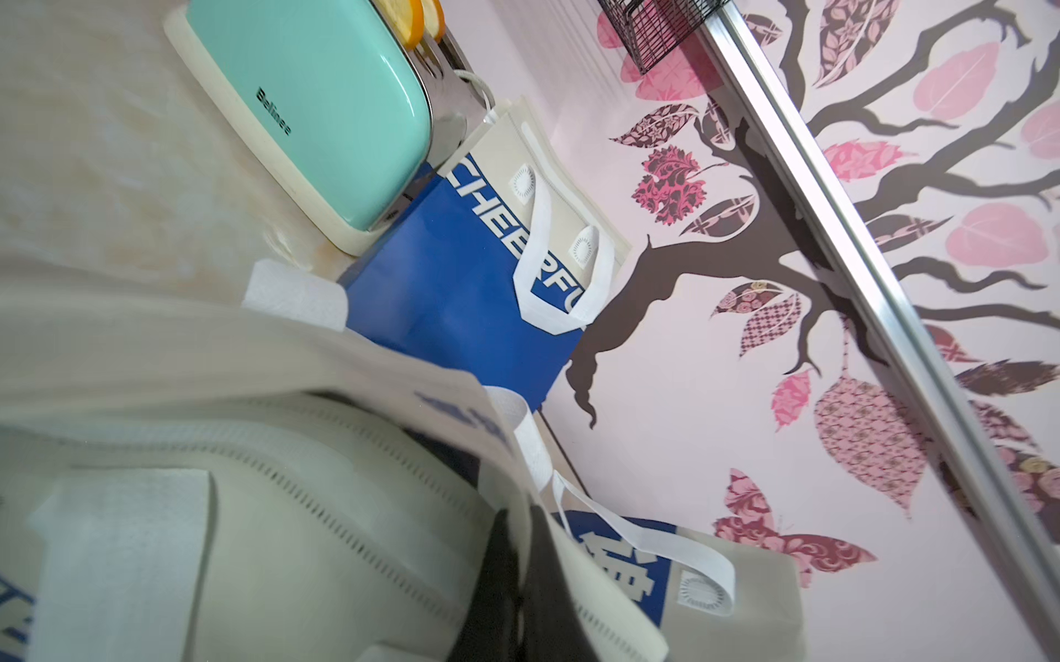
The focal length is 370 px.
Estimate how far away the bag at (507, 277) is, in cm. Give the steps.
True size ≈ 19.0 cm
Opposite edges: (418, 197), (577, 341)
Apparent size = √((577 − 418)² + (341 − 197)²) = 215 px
Depth = focal length × true size ÷ apparent size = 370 × 19.0 ÷ 215 = 32.7 cm
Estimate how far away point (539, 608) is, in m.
0.064
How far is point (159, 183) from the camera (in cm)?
31.1
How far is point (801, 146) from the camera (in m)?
0.365
